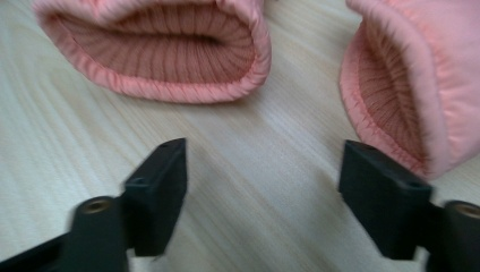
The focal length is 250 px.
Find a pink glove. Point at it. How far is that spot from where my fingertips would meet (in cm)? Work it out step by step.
Where the fingertips would meet: pixel (259, 150), depth ~ 11.2 cm
Pink glove: pixel (165, 50), depth ~ 11.2 cm
Forward = object depth - fingertip depth = 11.2 - 11.2 = 0.0 cm
Right of the fingertips ~ -4.2 cm
Down from the fingertips ~ -4.5 cm
Distance = sqrt(forward**2 + right**2 + down**2) = sqrt(0.0**2 + (-4.2)**2 + (-4.5)**2) = 6.2 cm
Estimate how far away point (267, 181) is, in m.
0.111
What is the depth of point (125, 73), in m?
0.122
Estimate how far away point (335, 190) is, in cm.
10.9
